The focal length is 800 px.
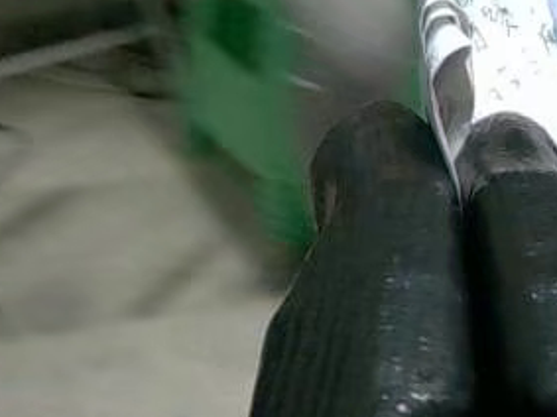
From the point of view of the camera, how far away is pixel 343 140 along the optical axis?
0.09 meters

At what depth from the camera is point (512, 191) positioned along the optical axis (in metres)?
0.07

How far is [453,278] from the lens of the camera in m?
0.06

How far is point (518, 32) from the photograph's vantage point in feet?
0.37

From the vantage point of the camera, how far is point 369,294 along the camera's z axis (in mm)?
62

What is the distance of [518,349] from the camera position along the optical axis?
60mm

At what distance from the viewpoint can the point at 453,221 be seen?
0.234ft

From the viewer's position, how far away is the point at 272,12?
0.99m

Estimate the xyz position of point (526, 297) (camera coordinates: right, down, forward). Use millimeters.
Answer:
(19, 7, 62)

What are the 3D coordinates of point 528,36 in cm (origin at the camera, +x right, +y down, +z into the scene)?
(3.6, -2.5, 11.1)

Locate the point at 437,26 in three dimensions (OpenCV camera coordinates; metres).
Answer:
(0.022, -0.025, 0.109)

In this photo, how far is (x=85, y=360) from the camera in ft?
3.44
